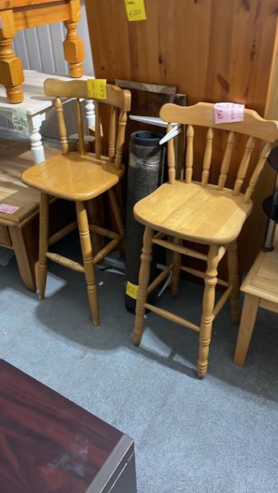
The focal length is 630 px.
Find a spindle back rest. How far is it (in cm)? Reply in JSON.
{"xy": [114, 118], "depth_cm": 268.9}
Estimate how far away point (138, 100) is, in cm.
272.5
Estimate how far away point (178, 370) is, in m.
2.647
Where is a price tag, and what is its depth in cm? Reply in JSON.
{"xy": [229, 112], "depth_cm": 241.3}
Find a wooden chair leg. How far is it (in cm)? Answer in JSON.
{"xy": [207, 311], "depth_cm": 244.3}
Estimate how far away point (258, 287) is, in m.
2.400
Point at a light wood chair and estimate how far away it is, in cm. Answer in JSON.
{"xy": [81, 182], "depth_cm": 262.3}
